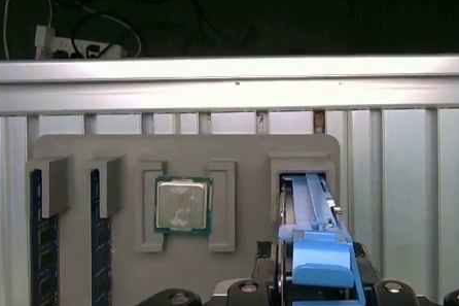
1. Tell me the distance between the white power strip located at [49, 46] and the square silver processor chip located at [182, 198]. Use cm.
102.7 cm
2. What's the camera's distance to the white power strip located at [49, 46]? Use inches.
42.9 in
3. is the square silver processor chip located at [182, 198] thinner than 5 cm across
yes
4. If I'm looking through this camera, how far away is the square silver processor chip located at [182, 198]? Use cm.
26.5 cm
